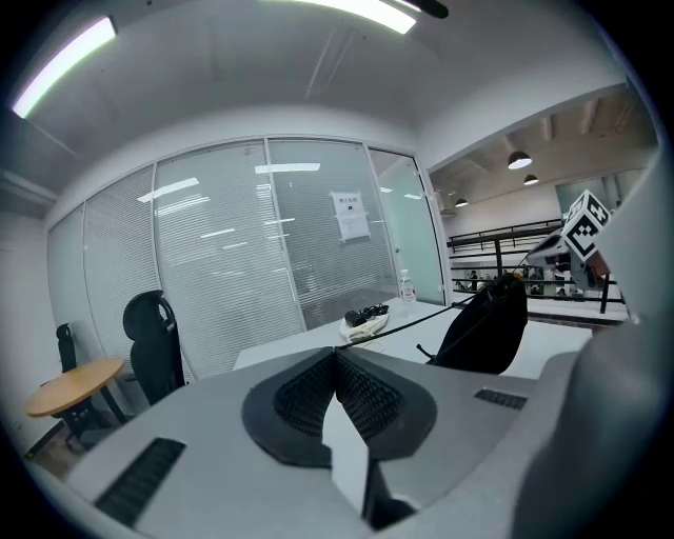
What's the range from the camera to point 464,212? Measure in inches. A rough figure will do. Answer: Approx. 146 inches.
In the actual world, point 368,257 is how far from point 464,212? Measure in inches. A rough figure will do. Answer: Approx. 172 inches.
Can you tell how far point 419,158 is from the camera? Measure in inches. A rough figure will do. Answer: Approx. 77 inches.
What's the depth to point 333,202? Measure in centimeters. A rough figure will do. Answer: Approx. 142 centimeters.
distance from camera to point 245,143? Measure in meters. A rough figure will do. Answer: Approx. 1.12 meters.
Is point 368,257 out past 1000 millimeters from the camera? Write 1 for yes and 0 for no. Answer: 1
